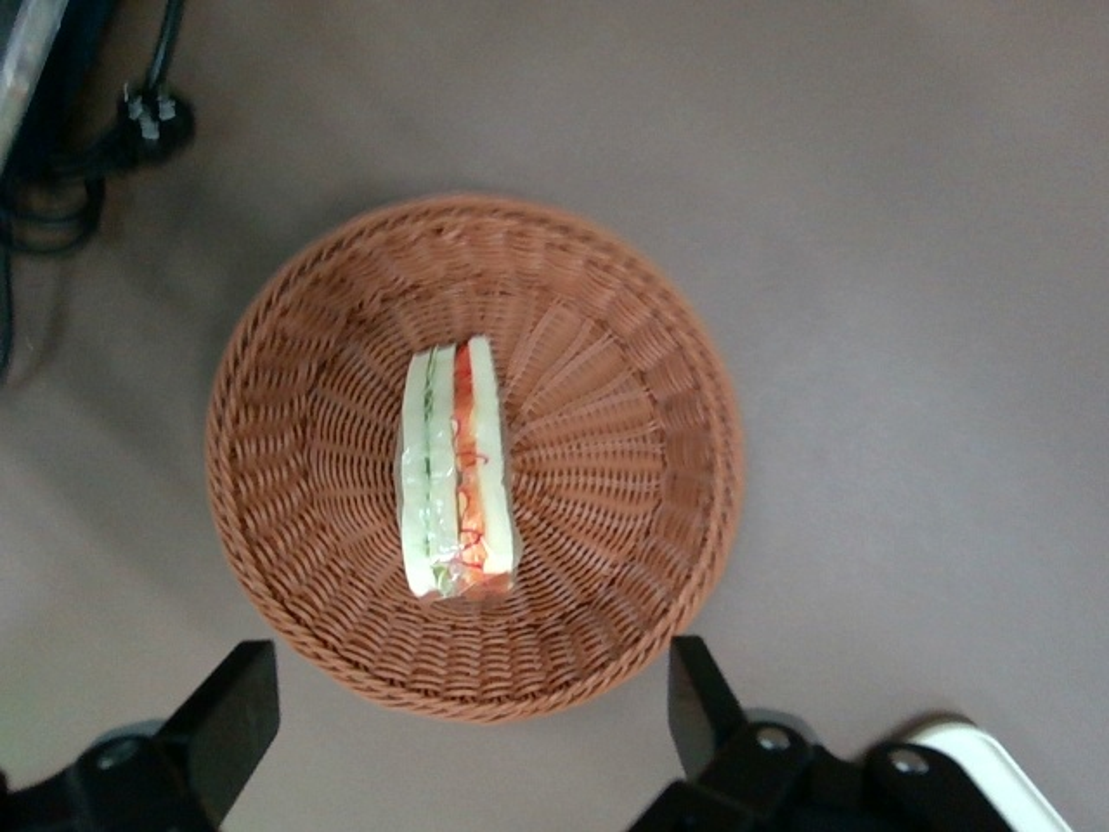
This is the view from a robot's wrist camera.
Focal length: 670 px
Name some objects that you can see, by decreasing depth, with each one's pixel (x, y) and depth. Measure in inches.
- brown wicker basket: [622, 415], 15.6 in
- black power plug: [155, 123], 14.7 in
- wrapped sandwich: [458, 536], 11.9 in

